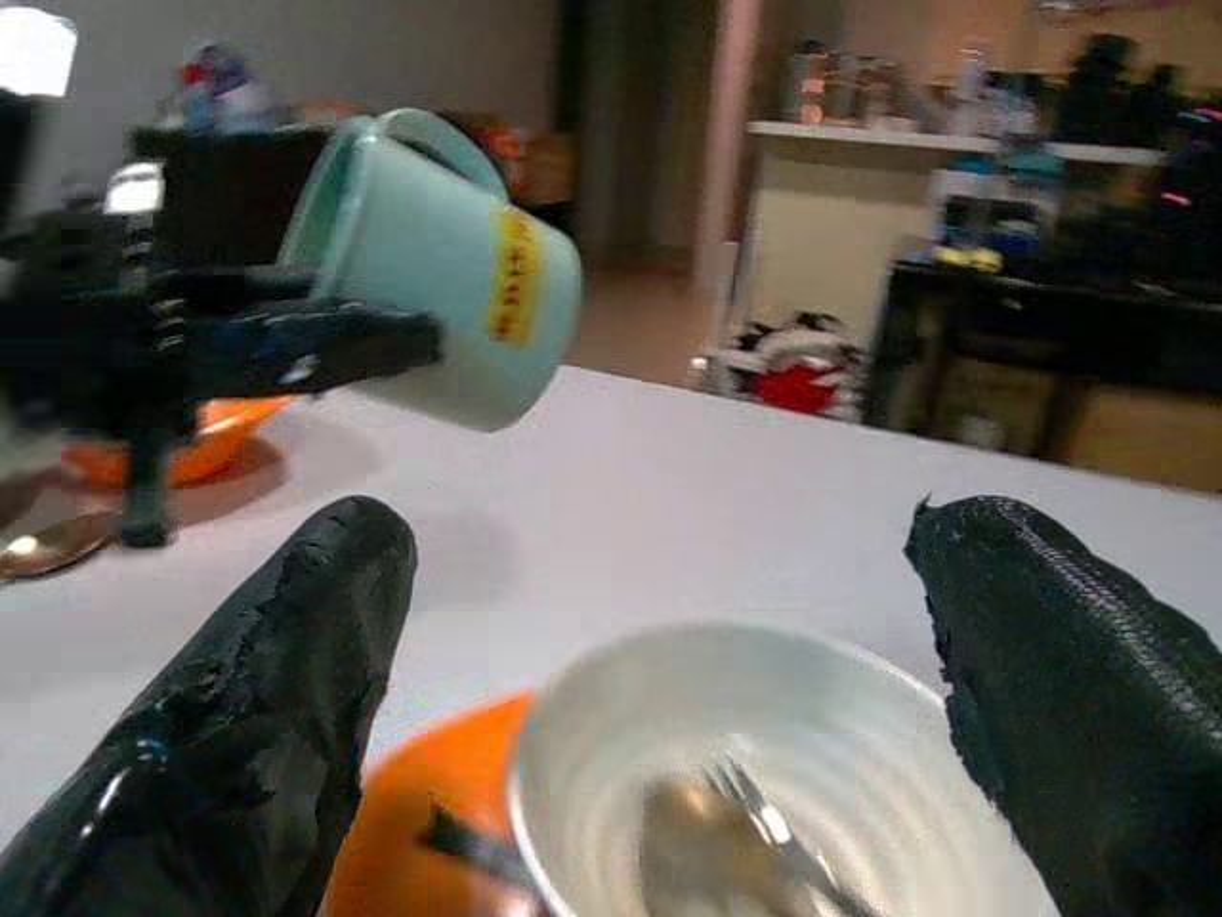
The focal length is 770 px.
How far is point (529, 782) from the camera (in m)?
0.257
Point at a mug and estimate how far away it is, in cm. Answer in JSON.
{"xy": [405, 224], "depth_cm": 23.6}
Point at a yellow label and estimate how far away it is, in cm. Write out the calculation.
Pixel: (516, 285)
Opposite edges: (512, 344), (518, 210)
Span in the image = sqrt((518 - 512)**2 + (344 - 210)**2) = 134 px
Actual span ~ 4.8 cm
Distance from the camera = focal length * actual span / span in the image = 770 * 4.8 / 134 = 27.6 cm
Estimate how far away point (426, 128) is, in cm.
27.0
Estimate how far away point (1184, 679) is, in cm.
6.2
